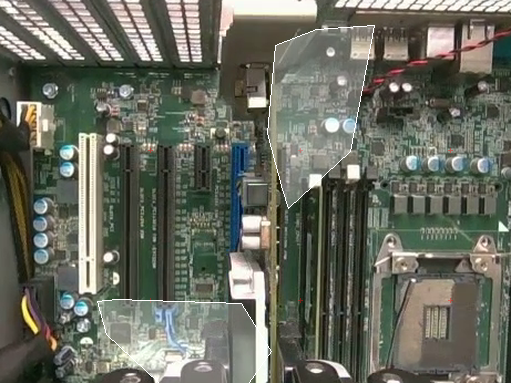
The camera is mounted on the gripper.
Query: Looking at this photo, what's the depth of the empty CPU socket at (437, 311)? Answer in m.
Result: Depth: 0.259 metres.
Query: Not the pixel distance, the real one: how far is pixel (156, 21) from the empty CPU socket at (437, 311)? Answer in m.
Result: roughly 0.218 metres
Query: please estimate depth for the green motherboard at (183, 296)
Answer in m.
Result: Estimated at 0.244 metres.
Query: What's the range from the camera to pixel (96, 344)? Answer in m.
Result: 0.239 metres from the camera.
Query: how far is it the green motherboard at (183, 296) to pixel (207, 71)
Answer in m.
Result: Approximately 0.127 metres.
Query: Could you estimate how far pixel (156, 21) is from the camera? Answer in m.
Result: Estimated at 0.172 metres.
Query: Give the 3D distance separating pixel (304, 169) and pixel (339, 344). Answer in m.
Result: It's about 0.102 metres.
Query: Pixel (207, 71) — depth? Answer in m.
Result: Approximately 0.244 metres.
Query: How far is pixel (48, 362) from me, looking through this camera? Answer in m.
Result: It's roughly 0.222 metres from the lens.
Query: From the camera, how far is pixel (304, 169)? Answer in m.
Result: Depth: 0.250 metres.
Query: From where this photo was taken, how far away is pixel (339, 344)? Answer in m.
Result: I'd say 0.251 metres.
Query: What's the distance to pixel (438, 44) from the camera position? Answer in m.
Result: I'd estimate 0.227 metres.
